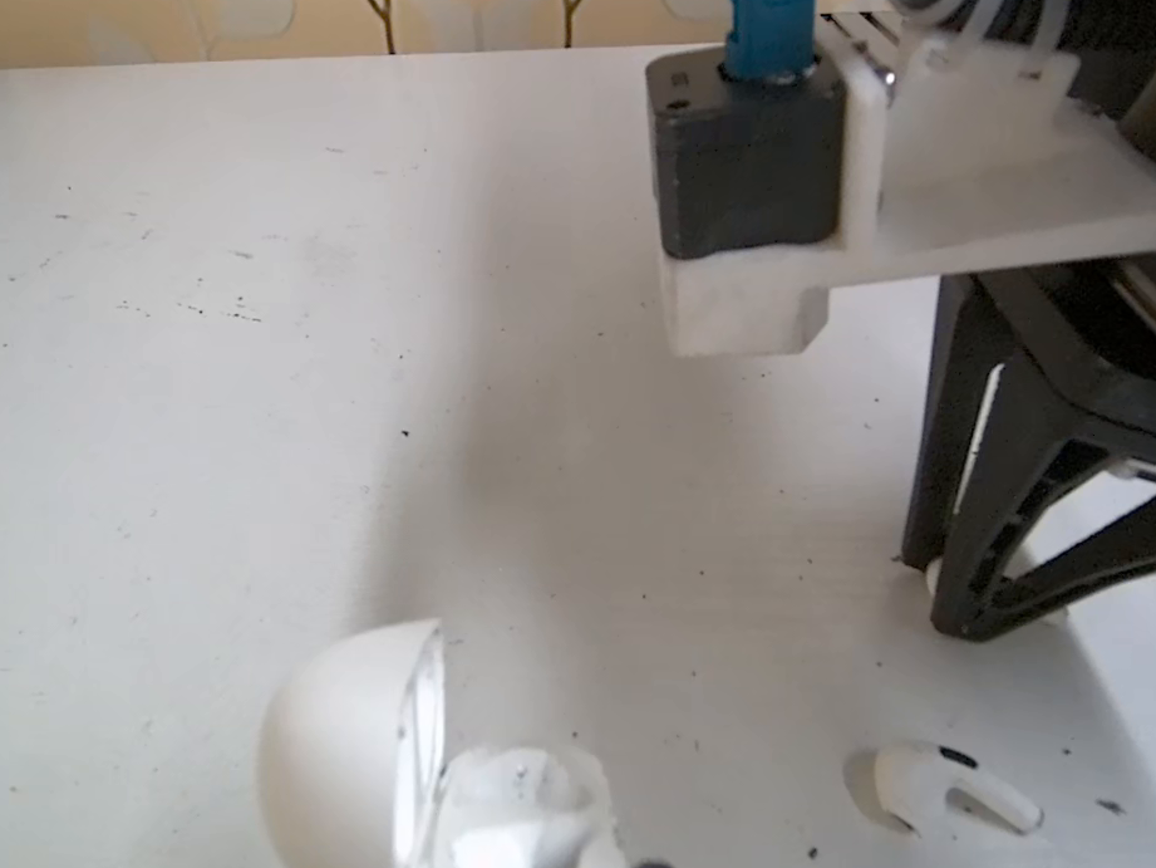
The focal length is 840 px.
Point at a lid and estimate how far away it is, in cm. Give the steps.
Position in the image: (350, 750)
Edge pixels: (259, 743), (437, 779)
Size in pixels = √((437 − 259)² + (779 − 743)²) = 182 px
Actual size ≈ 1.8 cm
Depth = focal length × actual size / size in pixels = 840 × 1.8 / 182 = 8.3 cm
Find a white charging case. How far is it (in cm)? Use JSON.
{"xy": [468, 854], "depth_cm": 7.8}
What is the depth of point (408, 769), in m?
0.081
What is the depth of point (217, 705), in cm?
20.6
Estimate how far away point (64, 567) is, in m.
0.242
